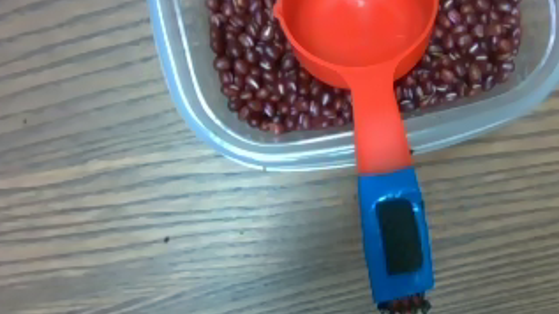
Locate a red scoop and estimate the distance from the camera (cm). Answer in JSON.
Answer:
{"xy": [360, 9], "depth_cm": 25.2}

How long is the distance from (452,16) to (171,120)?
0.144 meters

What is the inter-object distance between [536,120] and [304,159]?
5.40 inches

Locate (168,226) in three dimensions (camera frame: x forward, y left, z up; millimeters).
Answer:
(299, 55, -36)

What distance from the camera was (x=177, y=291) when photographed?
30.0 centimetres

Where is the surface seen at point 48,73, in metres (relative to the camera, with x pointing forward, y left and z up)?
(0.301, 0.111, 0.041)

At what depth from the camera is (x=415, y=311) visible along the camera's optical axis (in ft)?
0.645

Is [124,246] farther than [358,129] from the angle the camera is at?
Yes

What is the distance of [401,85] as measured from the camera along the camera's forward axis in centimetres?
24.9

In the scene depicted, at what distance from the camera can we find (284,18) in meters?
0.237

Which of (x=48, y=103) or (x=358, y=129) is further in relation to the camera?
(x=48, y=103)

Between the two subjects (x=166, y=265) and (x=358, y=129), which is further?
(x=166, y=265)

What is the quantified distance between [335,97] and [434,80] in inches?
1.76

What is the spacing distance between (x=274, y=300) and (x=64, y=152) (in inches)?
5.05

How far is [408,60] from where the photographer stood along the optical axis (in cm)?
22.4

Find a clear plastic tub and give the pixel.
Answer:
(551, 36)

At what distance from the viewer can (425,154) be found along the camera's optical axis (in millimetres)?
285

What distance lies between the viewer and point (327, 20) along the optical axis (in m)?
0.252

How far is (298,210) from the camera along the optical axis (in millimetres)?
292
